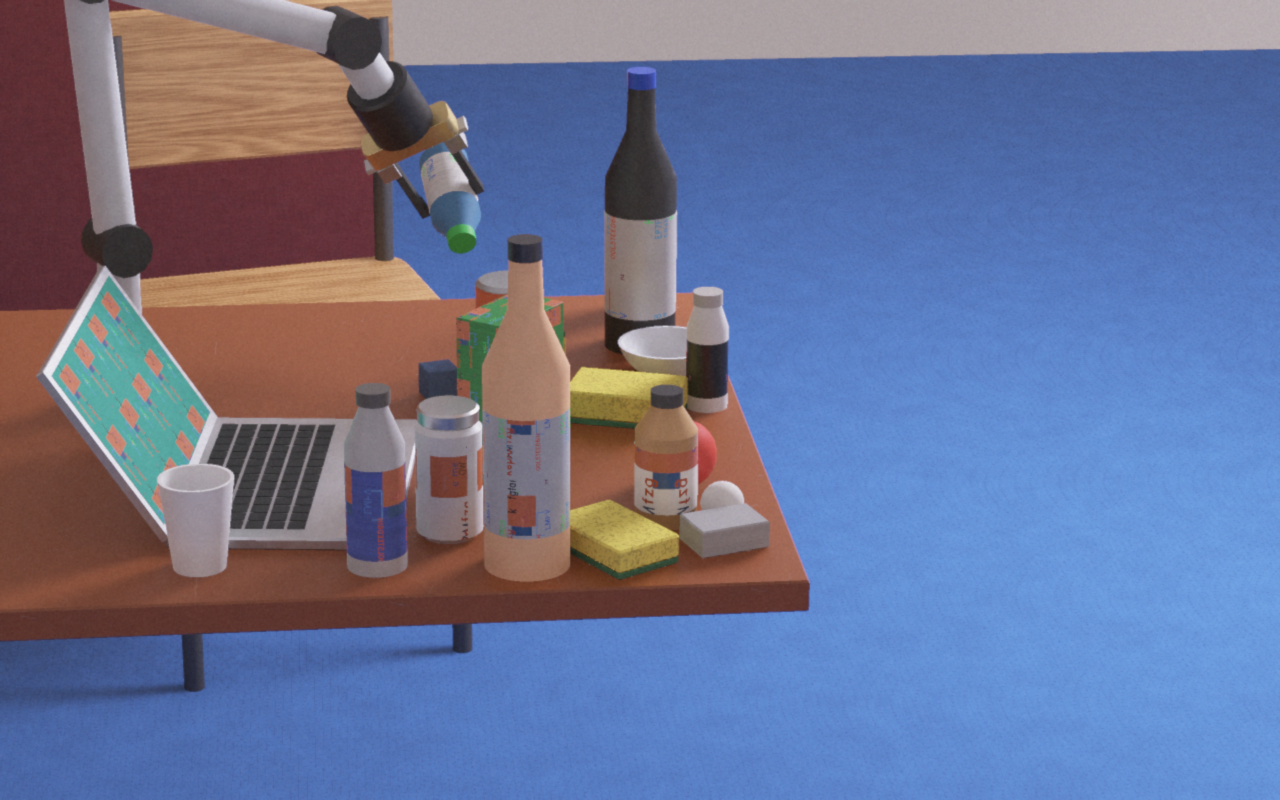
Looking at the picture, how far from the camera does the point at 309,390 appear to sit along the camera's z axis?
120.29 inches

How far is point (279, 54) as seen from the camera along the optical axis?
420.0cm

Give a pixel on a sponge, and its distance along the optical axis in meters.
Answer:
[615,396], 2.950 meters

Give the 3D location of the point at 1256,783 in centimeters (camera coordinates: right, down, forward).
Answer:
(79.0, 49.1, 381.8)

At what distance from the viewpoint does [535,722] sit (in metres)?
3.967

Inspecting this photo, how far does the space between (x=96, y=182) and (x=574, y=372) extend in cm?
53.6

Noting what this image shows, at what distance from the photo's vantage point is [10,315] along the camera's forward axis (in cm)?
327.3

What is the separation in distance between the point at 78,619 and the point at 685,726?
1529 millimetres

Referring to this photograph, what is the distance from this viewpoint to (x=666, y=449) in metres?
2.687

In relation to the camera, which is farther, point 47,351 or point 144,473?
point 47,351

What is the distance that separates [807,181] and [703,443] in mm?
3672

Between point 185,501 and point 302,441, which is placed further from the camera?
point 302,441

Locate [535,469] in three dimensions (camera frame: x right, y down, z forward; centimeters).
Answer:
(-9.0, 6.0, 256.9)

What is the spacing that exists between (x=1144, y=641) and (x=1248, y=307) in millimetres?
1559

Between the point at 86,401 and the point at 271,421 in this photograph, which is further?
the point at 271,421

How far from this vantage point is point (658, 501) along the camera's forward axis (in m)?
2.706

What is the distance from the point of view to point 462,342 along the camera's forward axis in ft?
9.079

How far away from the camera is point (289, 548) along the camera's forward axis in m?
2.664

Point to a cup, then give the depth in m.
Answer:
[197, 517], 2.582 m
